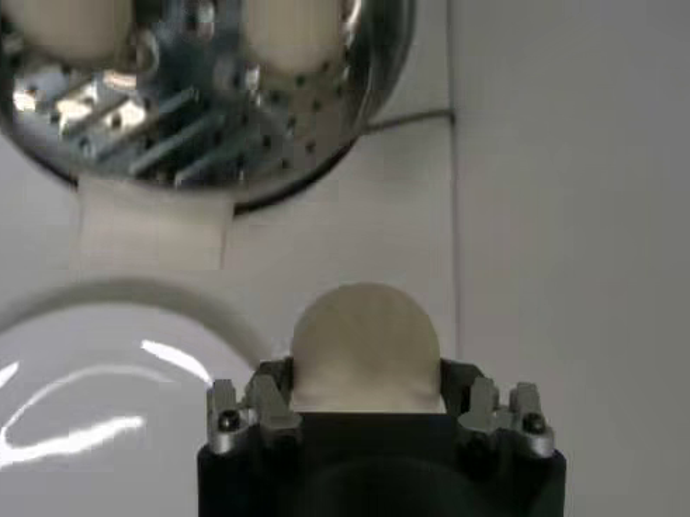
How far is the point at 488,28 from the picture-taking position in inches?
19.63

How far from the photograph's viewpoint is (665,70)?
0.300m

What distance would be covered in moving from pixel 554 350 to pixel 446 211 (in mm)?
212

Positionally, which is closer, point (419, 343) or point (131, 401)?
point (419, 343)

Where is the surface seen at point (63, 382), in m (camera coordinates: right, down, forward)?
(-0.252, 0.112, 0.409)

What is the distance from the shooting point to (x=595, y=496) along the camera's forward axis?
33.9 cm

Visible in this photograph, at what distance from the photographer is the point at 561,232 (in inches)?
15.22

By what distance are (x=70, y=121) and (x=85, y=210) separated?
9.5 cm

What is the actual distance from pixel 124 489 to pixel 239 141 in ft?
1.085

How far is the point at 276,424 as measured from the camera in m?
0.146

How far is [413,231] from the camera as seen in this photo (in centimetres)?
52.7

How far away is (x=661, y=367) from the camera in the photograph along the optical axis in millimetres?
293

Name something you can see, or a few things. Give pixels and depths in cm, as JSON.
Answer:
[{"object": "steamer", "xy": [191, 122], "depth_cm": 33.2}]

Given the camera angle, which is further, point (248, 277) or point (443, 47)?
point (443, 47)

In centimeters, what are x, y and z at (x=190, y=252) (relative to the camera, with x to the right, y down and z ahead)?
(-9.2, -0.4, 27.2)

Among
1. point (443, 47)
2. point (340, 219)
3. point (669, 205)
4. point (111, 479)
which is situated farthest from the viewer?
point (443, 47)

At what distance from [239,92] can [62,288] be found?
9.88 inches

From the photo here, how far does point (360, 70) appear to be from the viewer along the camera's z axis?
1.211ft
